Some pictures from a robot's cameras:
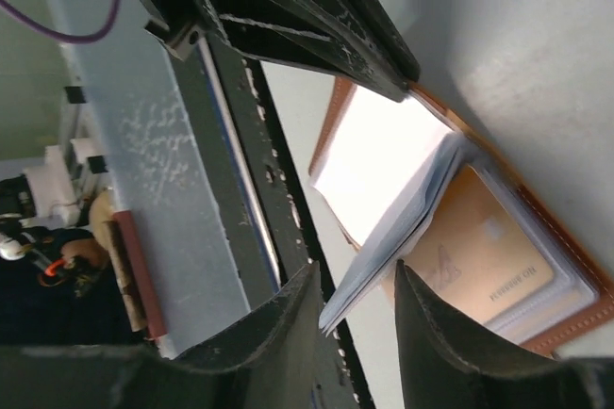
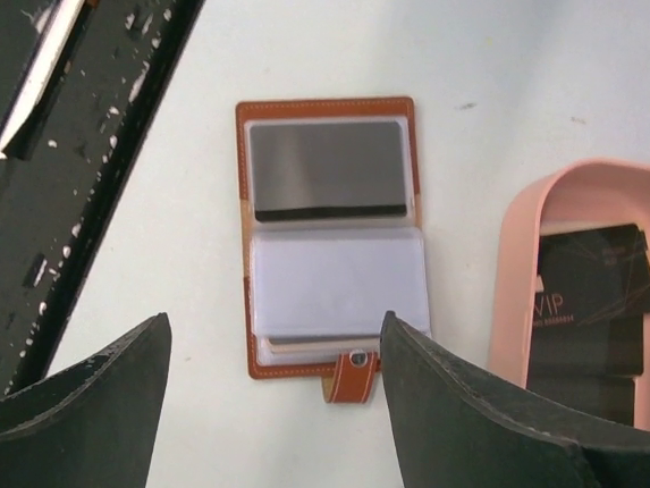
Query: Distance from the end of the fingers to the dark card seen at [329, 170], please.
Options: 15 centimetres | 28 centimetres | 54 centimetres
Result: 15 centimetres
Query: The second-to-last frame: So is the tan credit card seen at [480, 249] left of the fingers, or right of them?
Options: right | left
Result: right
